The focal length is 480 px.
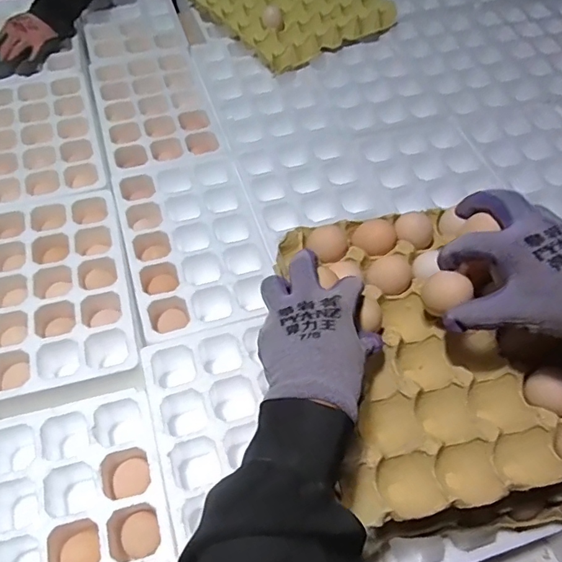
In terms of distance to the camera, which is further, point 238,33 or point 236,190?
point 238,33

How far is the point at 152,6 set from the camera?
3.391ft

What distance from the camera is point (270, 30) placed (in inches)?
36.01

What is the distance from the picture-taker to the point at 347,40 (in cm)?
96.8

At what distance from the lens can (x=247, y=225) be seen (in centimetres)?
70.0

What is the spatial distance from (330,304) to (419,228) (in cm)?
20.5

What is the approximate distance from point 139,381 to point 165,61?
0.655 metres

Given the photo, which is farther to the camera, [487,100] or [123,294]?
[487,100]

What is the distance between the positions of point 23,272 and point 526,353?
1.901ft

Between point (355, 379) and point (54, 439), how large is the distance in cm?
39.5

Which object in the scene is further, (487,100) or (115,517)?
(487,100)

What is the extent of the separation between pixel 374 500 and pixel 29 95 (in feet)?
2.772

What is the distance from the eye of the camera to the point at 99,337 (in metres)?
0.580

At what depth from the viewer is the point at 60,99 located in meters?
0.824

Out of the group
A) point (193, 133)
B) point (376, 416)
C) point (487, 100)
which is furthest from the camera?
point (487, 100)

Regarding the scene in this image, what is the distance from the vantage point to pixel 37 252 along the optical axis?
25.08 inches

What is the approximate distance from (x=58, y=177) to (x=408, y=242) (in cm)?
52.7

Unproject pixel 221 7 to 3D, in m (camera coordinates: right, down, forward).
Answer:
(-0.115, -0.518, 0.942)

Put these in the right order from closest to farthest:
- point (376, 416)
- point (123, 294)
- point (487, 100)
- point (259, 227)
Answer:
1. point (376, 416)
2. point (123, 294)
3. point (259, 227)
4. point (487, 100)

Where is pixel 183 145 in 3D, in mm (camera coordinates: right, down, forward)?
(-158, -216, 776)

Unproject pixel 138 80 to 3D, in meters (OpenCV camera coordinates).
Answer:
(-0.258, -0.359, 0.873)

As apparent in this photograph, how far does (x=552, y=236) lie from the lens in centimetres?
35.2

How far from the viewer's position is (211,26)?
1001 mm
